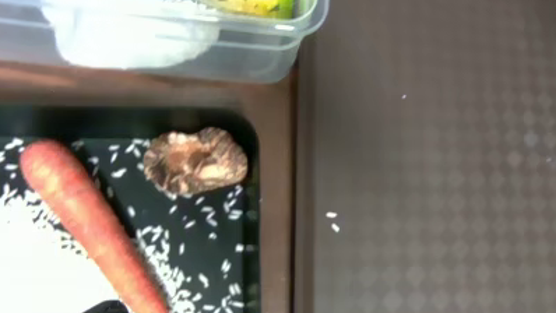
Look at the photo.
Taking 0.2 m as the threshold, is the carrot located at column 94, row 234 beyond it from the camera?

yes

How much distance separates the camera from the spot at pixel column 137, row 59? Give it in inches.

About 12.5 in.

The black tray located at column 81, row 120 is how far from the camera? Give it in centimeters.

It's 30.8 cm away.

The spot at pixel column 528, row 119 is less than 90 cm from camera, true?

yes

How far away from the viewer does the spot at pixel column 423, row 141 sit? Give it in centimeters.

About 33.8 cm from the camera.

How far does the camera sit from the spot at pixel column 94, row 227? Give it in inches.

11.3 in or so.

